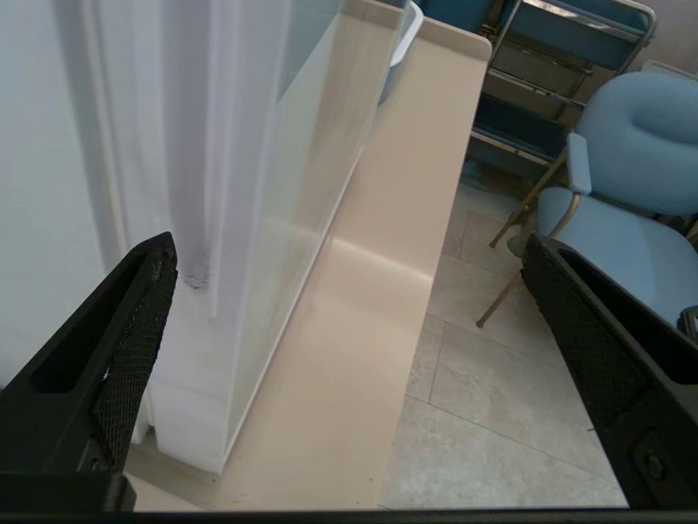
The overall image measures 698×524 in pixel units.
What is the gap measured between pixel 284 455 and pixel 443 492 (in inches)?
44.68

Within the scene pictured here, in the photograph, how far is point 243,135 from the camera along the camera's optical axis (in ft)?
0.367

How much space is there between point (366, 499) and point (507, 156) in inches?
82.53

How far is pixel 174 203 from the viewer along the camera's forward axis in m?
0.126

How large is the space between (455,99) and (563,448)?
1223 millimetres

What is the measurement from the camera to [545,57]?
1971 millimetres

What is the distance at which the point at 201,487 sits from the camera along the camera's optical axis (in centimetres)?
28.0

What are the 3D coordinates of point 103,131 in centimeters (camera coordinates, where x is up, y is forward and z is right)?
(3.3, 11.4, -6.1)

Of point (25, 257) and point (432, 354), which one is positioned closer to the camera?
point (25, 257)

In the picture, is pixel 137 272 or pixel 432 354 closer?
pixel 137 272

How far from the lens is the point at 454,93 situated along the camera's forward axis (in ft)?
2.422

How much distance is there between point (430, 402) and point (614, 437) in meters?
1.417

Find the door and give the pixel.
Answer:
(289, 189)

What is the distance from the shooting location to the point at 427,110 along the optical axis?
683 millimetres

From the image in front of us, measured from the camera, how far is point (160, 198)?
4.94 inches

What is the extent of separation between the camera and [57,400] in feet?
0.241

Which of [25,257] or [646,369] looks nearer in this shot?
[646,369]

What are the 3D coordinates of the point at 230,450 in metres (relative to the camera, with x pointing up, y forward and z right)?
(-0.121, 0.298, -0.076)
